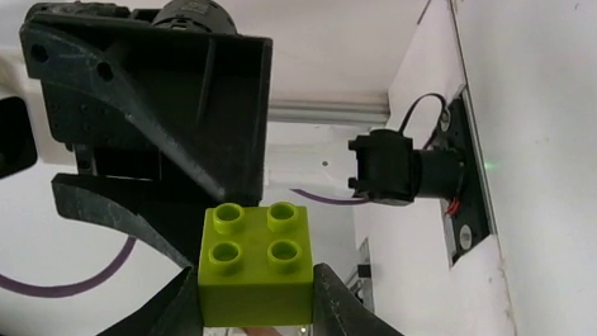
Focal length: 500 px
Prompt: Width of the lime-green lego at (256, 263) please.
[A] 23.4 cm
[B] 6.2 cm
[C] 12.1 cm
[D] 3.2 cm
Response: D

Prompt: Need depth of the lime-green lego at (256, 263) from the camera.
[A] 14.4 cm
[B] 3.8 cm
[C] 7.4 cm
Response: A

